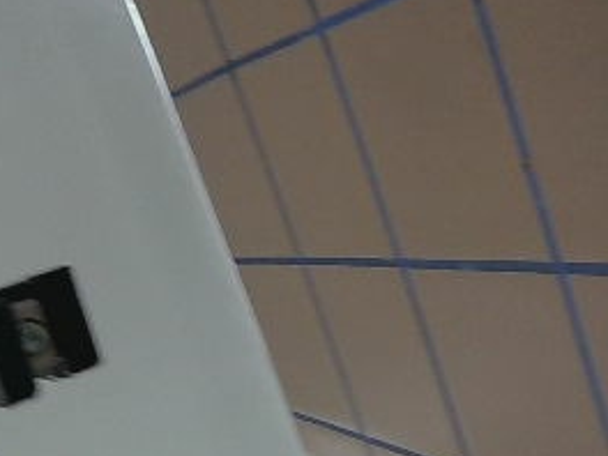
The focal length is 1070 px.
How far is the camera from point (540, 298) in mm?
881

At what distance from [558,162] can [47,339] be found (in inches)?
23.72

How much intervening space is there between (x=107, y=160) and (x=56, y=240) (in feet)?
0.723

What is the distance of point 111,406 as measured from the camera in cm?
247.9

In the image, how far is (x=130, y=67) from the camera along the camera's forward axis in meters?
2.502

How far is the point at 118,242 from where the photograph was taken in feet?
8.149

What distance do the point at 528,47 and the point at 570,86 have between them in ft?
0.146

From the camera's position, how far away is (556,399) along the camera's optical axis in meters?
0.916

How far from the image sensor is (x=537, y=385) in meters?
0.934

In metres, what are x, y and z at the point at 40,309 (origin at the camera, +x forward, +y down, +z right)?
(0.252, 0.019, -0.063)

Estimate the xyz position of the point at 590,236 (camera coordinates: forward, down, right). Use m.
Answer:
(0.798, 0.007, 0.205)

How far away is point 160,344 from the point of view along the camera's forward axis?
251.9cm

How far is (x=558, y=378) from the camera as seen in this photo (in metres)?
0.903

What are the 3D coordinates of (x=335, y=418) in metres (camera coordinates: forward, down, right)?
(1.386, 0.247, 0.041)

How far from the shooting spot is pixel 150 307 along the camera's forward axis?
8.238 ft
